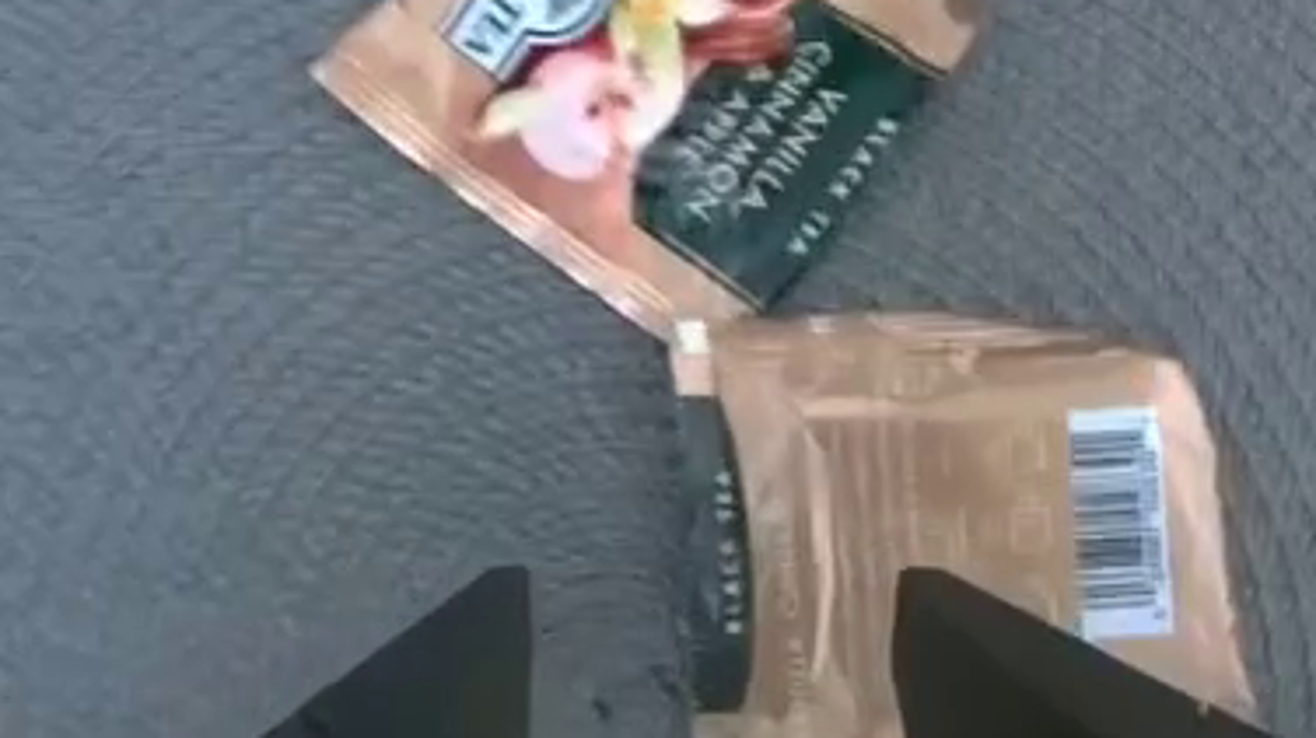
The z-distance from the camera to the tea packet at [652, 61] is 6.6 inches.
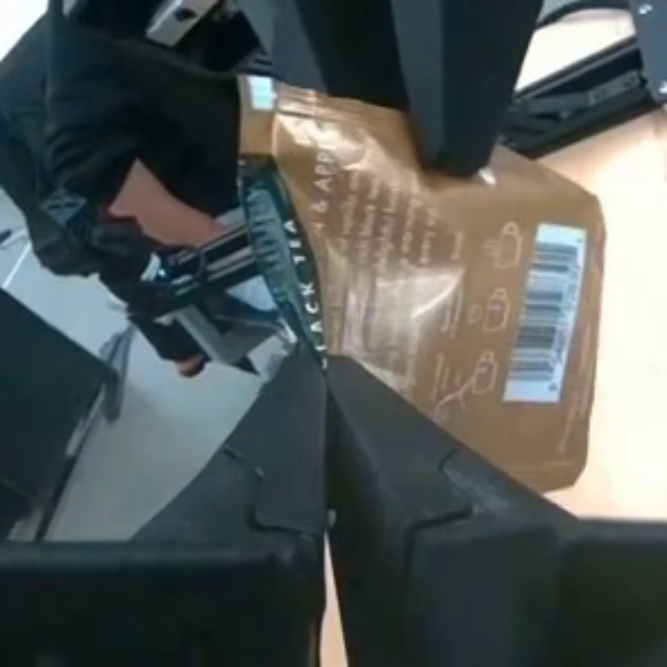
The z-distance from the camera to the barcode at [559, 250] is 5.0 inches.
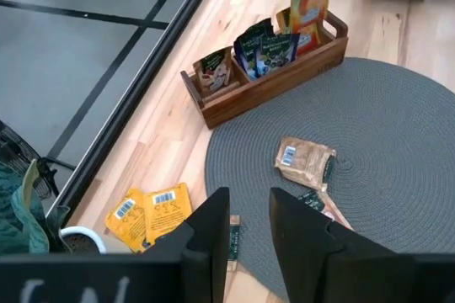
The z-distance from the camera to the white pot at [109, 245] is 12.1 inches.
